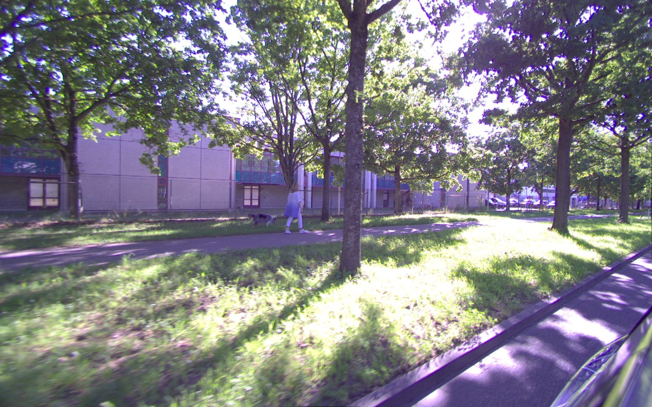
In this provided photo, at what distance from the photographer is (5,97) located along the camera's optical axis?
11086mm

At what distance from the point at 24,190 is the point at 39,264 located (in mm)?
28472

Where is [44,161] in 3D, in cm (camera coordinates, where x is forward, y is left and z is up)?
(2548, 2097, 278)

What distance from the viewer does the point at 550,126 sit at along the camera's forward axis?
16.4 meters

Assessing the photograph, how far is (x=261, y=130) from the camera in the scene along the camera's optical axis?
70.7ft

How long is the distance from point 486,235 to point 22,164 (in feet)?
101

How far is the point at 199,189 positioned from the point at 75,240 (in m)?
19.8

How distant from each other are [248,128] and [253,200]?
66.1 ft

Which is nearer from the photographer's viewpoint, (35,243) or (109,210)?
(35,243)

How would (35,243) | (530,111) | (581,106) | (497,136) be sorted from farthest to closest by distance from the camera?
(497,136) > (581,106) > (530,111) > (35,243)

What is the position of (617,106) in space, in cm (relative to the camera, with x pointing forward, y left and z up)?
(1399, -1226, 373)

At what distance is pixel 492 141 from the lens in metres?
37.6

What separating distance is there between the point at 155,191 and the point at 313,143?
15554 millimetres

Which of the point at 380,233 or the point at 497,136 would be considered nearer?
the point at 380,233

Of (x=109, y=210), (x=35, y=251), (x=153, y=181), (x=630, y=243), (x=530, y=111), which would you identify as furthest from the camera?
(x=153, y=181)

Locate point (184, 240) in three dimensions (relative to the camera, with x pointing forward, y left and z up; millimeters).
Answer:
(8608, 3496, -1020)

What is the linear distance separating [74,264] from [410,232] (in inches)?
371

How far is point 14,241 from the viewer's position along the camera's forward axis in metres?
7.51

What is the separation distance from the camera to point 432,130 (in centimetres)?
2039

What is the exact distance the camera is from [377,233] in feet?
37.4

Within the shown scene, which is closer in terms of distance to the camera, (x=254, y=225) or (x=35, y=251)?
(x=35, y=251)

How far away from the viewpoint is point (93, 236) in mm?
8770

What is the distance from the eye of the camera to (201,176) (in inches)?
1078
